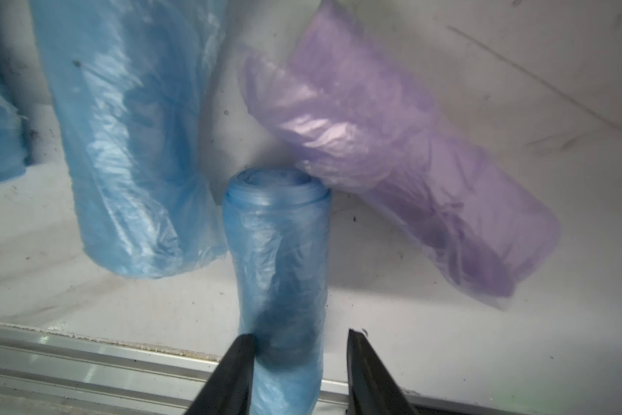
Question: Can you see if the light blue roll seen at column 127, row 47 is left of the fingertips?
Answer: Yes

Question: I'd like the distance from the camera to the light blue roll seen at column 127, row 47. Don't use digits.
Answer: Six centimetres

